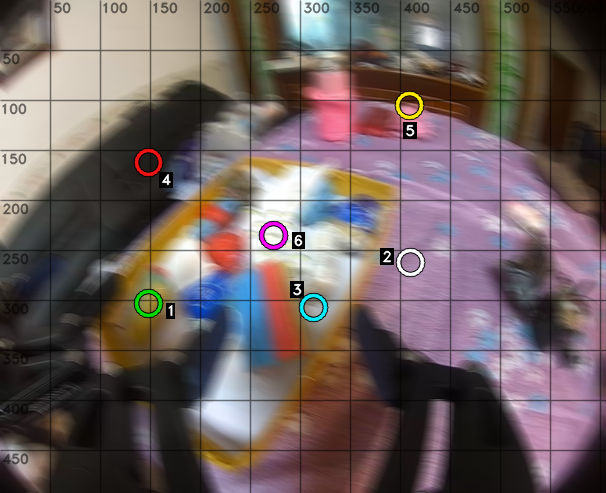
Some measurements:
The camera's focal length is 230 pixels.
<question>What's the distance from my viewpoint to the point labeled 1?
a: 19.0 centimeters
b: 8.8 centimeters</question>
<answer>a: 19.0 centimeters</answer>
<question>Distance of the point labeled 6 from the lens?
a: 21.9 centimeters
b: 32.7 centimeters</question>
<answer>a: 21.9 centimeters</answer>
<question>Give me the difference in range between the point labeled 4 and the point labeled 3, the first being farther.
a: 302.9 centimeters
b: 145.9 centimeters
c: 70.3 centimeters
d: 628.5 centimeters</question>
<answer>c: 70.3 centimeters</answer>
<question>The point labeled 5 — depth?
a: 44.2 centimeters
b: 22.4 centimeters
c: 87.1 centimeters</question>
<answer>c: 87.1 centimeters</answer>
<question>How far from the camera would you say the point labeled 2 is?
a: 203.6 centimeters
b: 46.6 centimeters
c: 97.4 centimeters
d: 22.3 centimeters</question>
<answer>d: 22.3 centimeters</answer>
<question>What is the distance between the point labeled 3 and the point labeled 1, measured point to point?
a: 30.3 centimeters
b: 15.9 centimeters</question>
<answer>b: 15.9 centimeters</answer>
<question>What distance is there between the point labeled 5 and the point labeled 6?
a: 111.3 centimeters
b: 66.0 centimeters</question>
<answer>a: 111.3 centimeters</answer>
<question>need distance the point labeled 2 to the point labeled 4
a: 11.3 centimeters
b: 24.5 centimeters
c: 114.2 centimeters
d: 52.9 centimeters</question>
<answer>c: 114.2 centimeters</answer>
